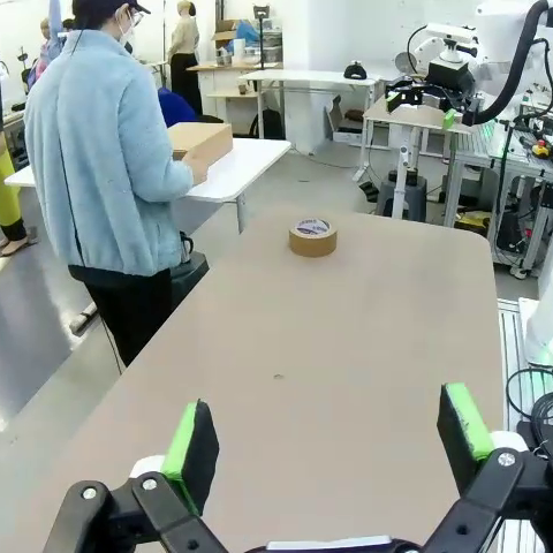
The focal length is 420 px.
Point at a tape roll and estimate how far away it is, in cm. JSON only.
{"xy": [312, 236], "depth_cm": 91.5}
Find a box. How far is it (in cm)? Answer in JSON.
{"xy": [207, 138], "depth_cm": 136.6}
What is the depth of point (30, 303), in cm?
217.2
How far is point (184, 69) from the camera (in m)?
4.416
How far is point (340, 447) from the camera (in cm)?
53.4
